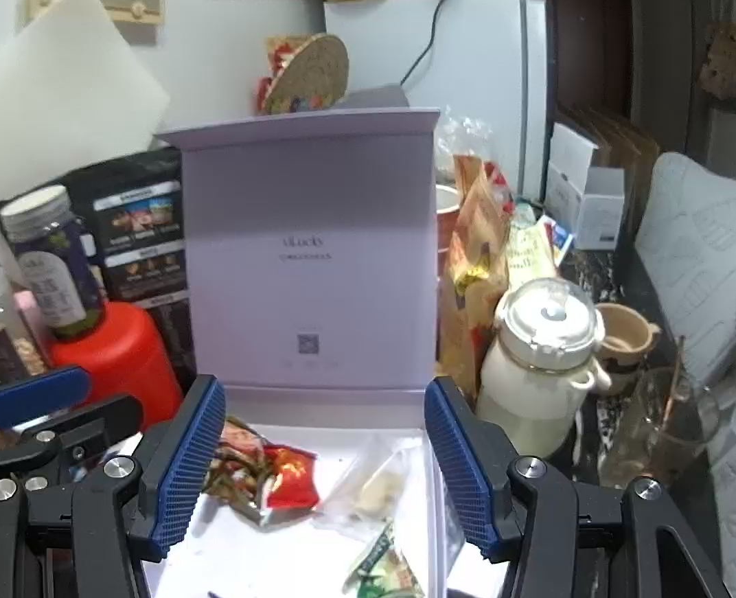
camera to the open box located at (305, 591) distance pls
That's 10 inches.
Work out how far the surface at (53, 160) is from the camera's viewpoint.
It's roughly 14 inches from the lens.
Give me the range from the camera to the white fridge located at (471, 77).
Depth: 32 inches.
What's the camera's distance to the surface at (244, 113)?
Looks like 29 inches.
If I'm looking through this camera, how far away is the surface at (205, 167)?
The camera is 13 inches from the surface at (205, 167).
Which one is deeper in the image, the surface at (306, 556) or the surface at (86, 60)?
The surface at (86, 60) is farther.
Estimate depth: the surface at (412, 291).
It's roughly 14 inches from the lens.
